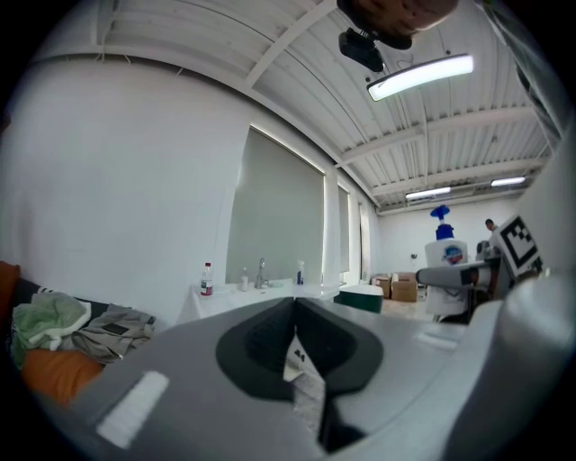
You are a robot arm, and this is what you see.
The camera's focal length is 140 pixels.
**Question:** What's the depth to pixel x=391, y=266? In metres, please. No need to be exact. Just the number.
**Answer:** 3.46

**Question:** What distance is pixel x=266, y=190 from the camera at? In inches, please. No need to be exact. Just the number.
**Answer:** 56

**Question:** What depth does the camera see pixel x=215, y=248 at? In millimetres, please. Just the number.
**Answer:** 893

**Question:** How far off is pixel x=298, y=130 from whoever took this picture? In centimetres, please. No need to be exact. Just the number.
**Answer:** 158

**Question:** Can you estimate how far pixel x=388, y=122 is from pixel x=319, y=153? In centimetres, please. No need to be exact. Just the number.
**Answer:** 114

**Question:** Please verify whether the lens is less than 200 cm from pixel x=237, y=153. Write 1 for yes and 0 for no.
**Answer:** 1

